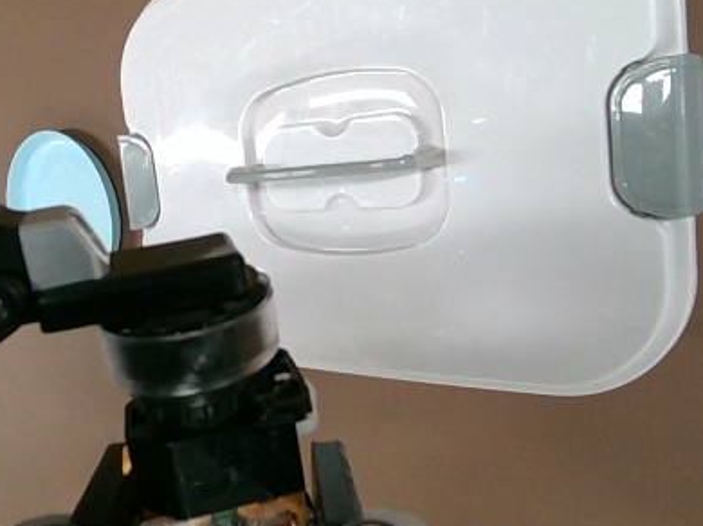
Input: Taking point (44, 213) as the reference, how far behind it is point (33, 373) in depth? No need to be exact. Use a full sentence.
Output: Compared with point (44, 213), point (33, 373) is farther from the lens by 668 mm.
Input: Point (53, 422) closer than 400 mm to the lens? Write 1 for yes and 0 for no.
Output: 0
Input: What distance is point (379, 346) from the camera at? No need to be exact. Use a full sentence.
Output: Measured from the camera, point (379, 346) is 392 mm away.
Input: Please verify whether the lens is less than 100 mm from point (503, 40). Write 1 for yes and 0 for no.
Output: 0
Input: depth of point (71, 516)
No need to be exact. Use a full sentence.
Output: Measured from the camera, point (71, 516) is 125 mm away.
